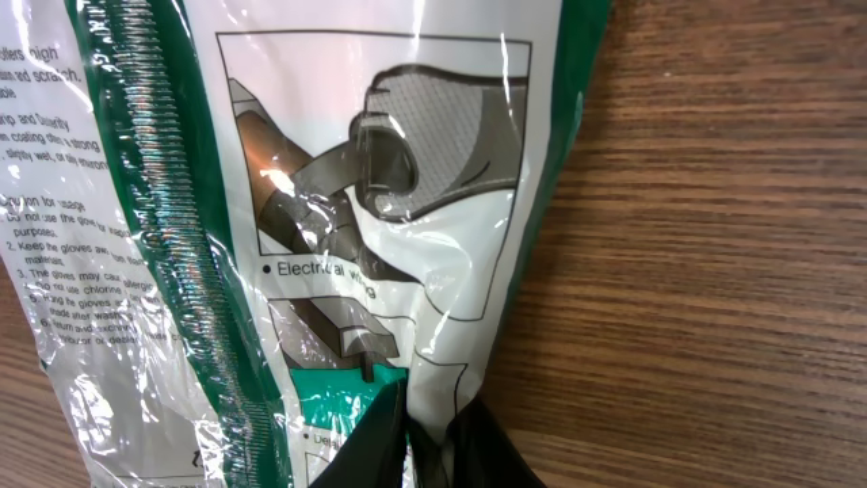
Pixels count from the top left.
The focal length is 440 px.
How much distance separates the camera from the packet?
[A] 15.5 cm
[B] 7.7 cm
B
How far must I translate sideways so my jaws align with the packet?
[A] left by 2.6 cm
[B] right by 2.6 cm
A
